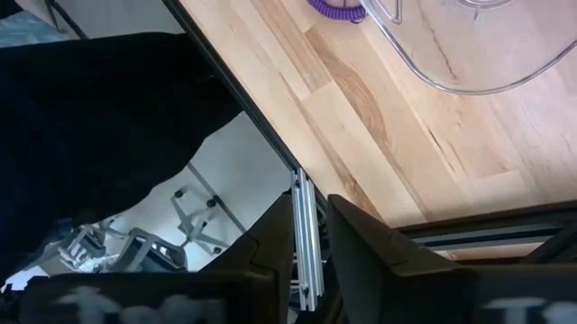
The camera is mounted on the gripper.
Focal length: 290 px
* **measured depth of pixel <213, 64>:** 0.32 m
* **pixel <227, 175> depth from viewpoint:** 1.92 m
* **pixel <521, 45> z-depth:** 0.18 m
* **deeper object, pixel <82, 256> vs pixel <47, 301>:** pixel <82, 256>
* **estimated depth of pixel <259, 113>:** 0.33 m
